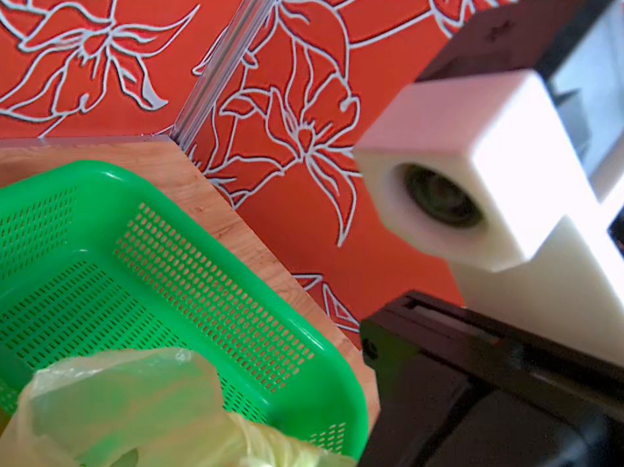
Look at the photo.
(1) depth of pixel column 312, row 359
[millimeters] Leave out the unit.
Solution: 474
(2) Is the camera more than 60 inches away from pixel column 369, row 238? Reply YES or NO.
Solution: NO.
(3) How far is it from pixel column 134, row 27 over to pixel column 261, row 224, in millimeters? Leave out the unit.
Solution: 379
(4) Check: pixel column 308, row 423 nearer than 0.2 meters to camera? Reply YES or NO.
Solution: NO.
